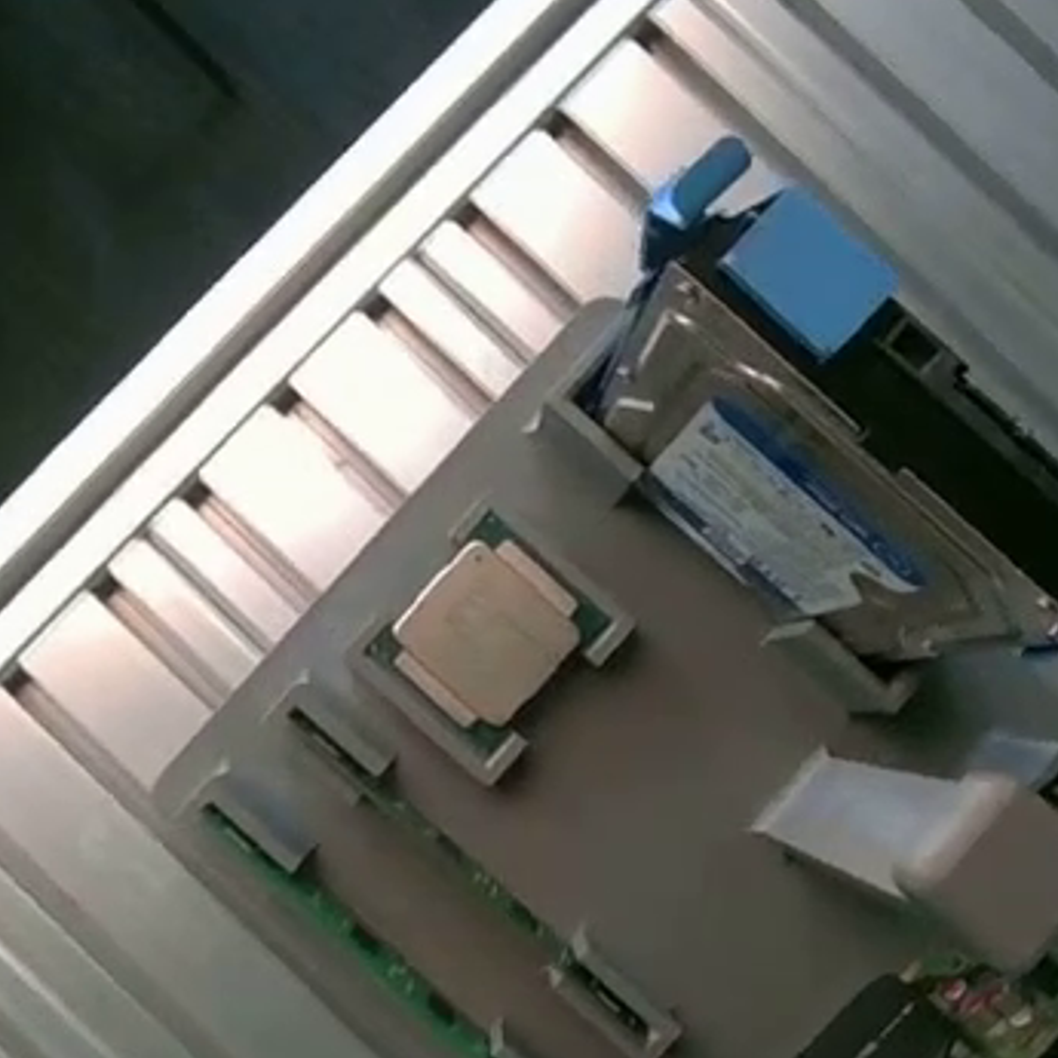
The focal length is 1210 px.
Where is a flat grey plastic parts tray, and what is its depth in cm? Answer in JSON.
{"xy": [703, 801], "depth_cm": 35.9}
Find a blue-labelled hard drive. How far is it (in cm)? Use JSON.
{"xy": [798, 510], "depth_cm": 26.7}
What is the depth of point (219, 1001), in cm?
36.6
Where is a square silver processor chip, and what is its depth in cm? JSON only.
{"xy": [489, 627], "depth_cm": 34.7}
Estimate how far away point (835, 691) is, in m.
0.349
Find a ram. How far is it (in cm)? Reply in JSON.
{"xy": [366, 952], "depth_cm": 34.2}
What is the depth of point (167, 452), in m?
0.372
